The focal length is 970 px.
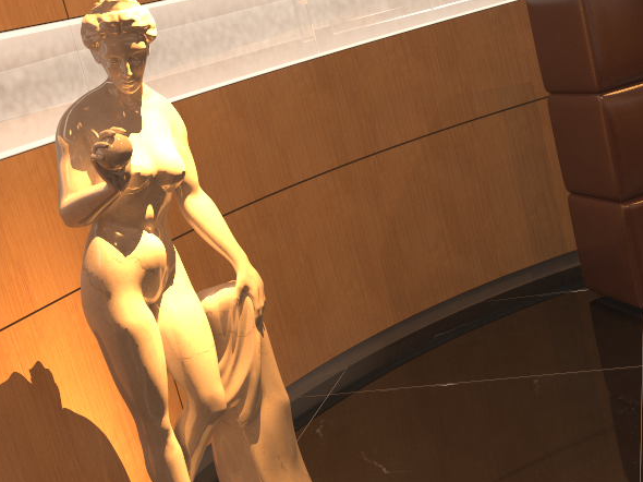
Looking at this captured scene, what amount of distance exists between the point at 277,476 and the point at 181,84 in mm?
1656

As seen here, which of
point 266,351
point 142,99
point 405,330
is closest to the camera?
point 142,99

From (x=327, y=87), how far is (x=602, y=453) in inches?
80.0

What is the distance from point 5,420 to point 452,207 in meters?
2.60

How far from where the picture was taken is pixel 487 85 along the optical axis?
193 inches

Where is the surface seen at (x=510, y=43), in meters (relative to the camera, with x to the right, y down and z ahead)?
(0.95, -1.00, 4.92)

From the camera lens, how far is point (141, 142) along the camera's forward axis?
2736 mm

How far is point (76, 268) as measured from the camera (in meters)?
3.36

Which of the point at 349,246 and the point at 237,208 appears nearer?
the point at 237,208

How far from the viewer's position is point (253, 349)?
9.84 ft

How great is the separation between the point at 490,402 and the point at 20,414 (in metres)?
1.83

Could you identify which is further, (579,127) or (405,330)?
(405,330)

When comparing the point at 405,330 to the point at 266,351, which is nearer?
the point at 266,351

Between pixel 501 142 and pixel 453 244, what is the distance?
583 millimetres

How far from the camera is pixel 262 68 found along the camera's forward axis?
13.9 ft

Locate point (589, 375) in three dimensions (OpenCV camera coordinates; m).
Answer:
(1.06, 0.53, 3.93)

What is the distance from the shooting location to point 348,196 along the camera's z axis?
4560 mm

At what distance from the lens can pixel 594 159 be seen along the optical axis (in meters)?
4.33

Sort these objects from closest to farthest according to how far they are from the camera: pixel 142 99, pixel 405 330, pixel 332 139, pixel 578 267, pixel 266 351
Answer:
1. pixel 142 99
2. pixel 266 351
3. pixel 332 139
4. pixel 405 330
5. pixel 578 267

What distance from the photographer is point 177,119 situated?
9.50 ft

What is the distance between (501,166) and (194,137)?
1.79 metres

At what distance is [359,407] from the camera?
4167 mm

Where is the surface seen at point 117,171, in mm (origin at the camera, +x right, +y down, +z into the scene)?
(-524, -177, 2450)
